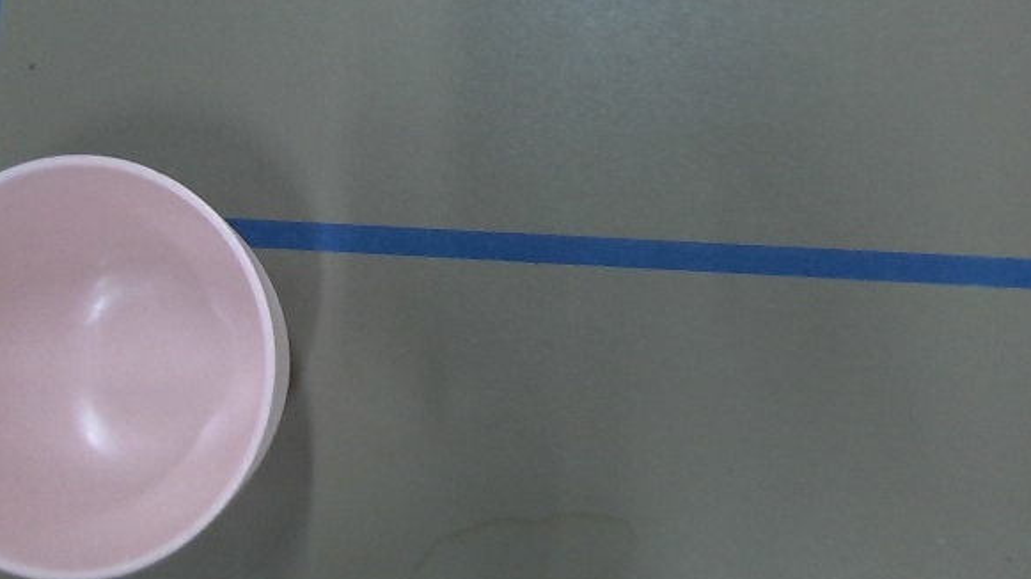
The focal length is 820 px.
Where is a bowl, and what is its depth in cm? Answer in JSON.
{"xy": [130, 347], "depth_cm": 29.1}
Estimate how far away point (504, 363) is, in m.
0.286
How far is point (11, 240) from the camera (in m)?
0.259
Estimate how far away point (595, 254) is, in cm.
28.7
